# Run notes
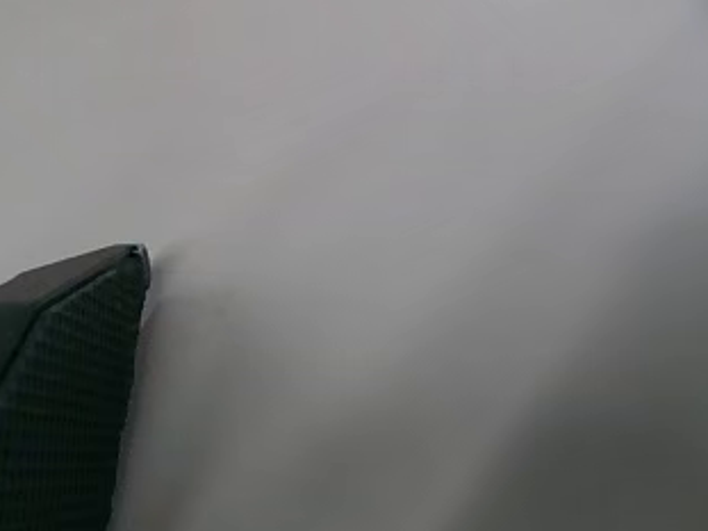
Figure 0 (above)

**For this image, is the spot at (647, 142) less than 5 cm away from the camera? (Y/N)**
N

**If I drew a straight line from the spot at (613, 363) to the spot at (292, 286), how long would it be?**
Roughly 3.8 cm.

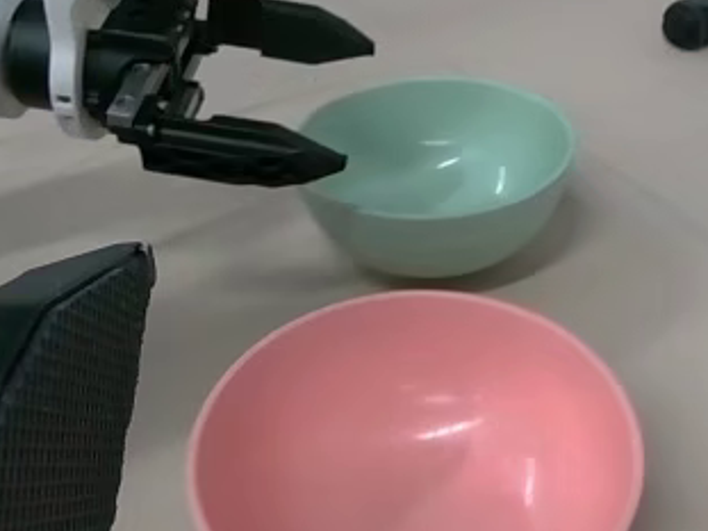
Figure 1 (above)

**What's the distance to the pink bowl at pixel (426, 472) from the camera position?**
Approximately 31.2 cm.

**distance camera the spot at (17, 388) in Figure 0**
Looks like 7.0 cm.

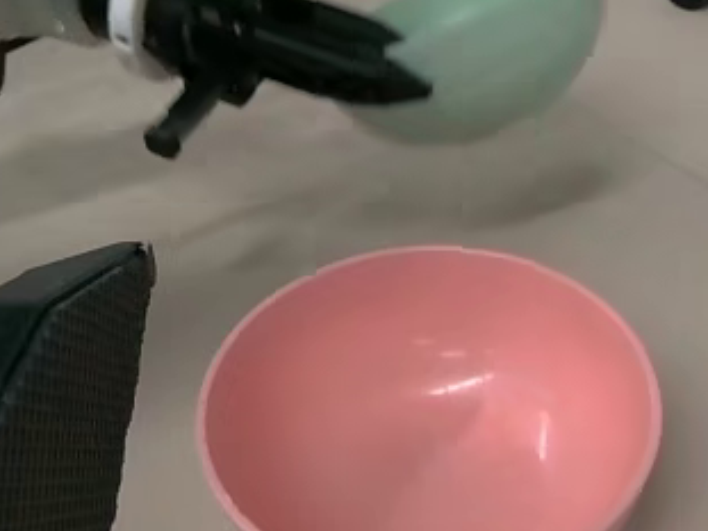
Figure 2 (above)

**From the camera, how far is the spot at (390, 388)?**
Approximately 31.2 cm.

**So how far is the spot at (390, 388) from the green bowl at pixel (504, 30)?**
approx 13.7 cm

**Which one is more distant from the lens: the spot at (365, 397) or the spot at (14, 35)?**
That's the spot at (14, 35).

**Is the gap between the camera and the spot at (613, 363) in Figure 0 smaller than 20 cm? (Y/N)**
Y

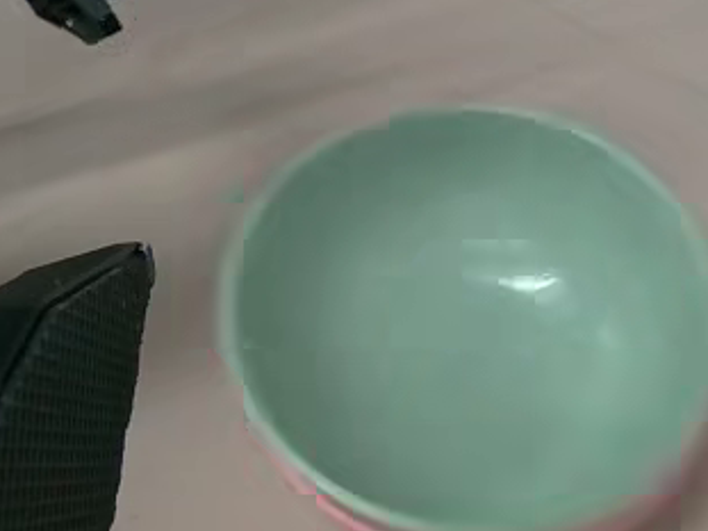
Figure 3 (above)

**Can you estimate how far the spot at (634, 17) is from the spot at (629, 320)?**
That's roughly 27.1 cm.

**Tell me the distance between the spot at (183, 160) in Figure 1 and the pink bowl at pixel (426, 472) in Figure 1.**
It's about 14.2 cm.

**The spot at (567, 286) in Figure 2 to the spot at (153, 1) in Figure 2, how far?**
Best guess: 17.7 cm.

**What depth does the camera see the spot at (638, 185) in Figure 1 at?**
44.6 cm.

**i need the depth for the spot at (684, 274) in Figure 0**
The spot at (684, 274) in Figure 0 sits about 10.7 cm away.

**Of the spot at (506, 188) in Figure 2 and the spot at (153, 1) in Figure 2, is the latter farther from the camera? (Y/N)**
N

